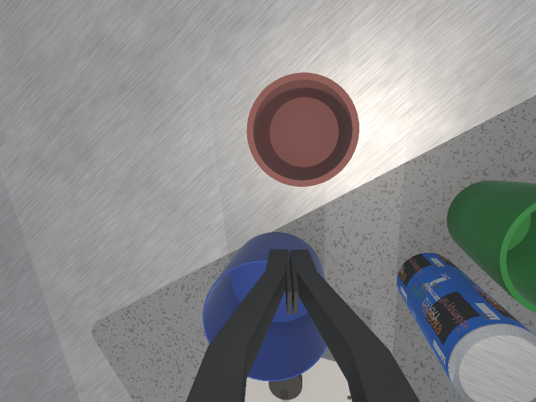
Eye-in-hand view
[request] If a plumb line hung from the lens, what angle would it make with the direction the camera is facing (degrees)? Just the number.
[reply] 12
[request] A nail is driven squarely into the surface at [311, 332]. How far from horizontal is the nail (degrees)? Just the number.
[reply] 1
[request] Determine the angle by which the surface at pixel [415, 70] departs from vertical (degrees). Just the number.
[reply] 90
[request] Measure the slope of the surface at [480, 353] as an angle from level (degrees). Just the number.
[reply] 0
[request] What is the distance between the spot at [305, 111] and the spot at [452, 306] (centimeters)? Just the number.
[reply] 18.8
